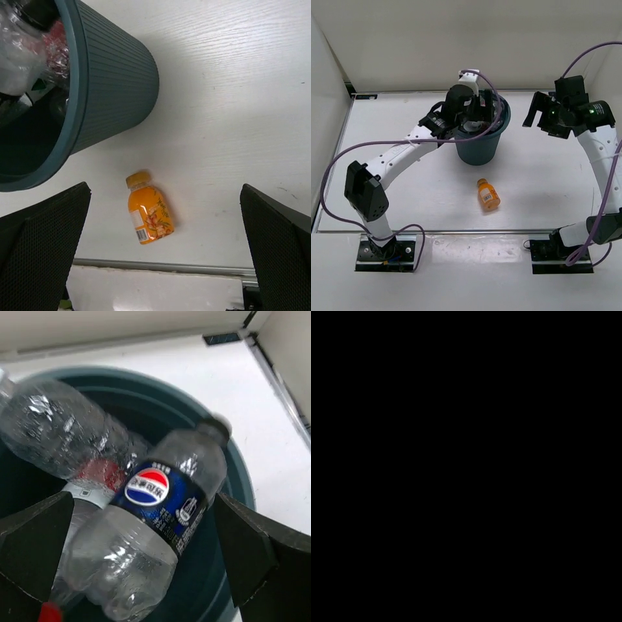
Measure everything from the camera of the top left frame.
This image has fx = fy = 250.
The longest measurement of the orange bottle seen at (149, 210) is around 117 millimeters.
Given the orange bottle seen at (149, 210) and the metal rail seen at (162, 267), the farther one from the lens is the metal rail.
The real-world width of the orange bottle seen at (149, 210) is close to 63 millimeters.
